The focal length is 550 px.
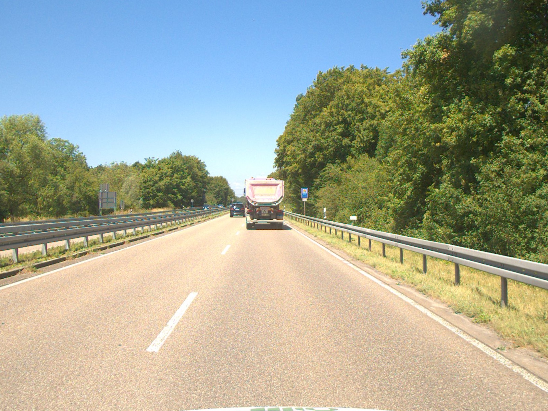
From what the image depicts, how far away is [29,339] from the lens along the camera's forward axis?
20.7 ft

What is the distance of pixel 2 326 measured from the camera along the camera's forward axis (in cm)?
699

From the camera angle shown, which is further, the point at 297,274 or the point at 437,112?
the point at 437,112

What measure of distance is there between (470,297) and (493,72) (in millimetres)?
9719

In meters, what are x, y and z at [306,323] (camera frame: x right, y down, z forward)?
(0.41, 1.47, 7.22)

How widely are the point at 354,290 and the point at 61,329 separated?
5141 millimetres

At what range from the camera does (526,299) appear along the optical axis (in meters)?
8.91

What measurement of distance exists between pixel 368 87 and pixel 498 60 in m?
37.3

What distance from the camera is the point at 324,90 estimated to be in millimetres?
54875

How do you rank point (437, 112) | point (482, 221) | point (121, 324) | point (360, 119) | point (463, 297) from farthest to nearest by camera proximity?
point (360, 119) > point (437, 112) > point (482, 221) > point (463, 297) > point (121, 324)

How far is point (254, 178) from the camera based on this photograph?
139ft

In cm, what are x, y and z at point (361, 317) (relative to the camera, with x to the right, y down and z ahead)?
(120, 146, 755)

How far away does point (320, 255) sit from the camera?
1720 centimetres

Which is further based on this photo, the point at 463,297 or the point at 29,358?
the point at 463,297

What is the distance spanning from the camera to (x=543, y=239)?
1304cm

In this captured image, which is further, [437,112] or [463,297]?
[437,112]

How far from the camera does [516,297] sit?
903 centimetres

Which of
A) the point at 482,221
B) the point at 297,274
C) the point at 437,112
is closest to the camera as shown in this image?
the point at 297,274

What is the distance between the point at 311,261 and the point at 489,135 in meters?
5.94

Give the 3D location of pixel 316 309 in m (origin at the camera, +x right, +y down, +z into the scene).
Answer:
(0.64, 1.47, 8.24)

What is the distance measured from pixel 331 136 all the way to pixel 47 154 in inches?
1180

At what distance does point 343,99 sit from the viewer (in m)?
49.6

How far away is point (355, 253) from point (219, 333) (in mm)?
10704
